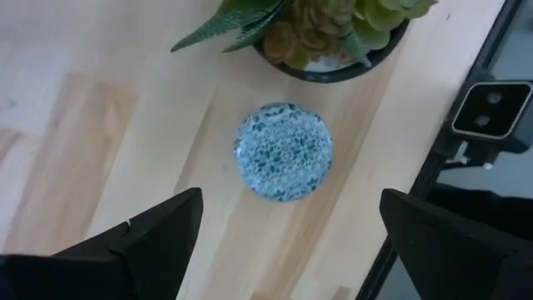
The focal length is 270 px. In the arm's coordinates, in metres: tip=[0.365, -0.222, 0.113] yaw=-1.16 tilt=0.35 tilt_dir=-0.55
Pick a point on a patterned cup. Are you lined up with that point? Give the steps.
Patterned cup: at (284, 150)
Spot straight below the gripper: (259, 171)
Gap right in the picture: about 0.014 m
Gap up in the picture: about 0.012 m
Picture right, in the arm's axes = (cos(yaw), sin(yaw)) = (cos(-1.16), sin(-1.16)) = (0.399, -0.917)
Picture up, in the arm's axes = (-sin(yaw), cos(yaw)) = (0.917, 0.399)
Move = gap right * picture right + gap up * picture up = 0.014 * (0.399, -0.917) + 0.012 * (0.917, 0.399) = (0.017, -0.008) m
Target = tip + move = (0.365, -0.222) + (0.017, -0.008) = (0.382, -0.230) m
Length of the move = sqrt(0.017^2 + (-0.008)^2) = 0.019 m
Lined up (within 0.02 m)? 0.019 < 0.02, so yes
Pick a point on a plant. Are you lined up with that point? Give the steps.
Plant: at (328, 30)
Spot straight below the gripper: (259, 171)
Gap right in the picture: about 0.023 m
Gap up in the picture: about 0.072 m
Picture right, in the arm's axes = (cos(yaw), sin(yaw)) = (cos(-1.16), sin(-1.16)) = (0.399, -0.917)
Picture up, in the arm's axes = (-sin(yaw), cos(yaw)) = (0.917, 0.399)
Move = gap right * picture right + gap up * picture up = 0.023 * (0.399, -0.917) + 0.072 * (0.917, 0.399) = (0.075, 0.008) m
Target = tip + move = (0.365, -0.222) + (0.075, 0.008) = (0.440, -0.214) m
Length of the move = sqrt(0.075^2 + 0.008^2) = 0.075 m
Lined up (within 0.02 m)? 0.075 >= 0.02, so no
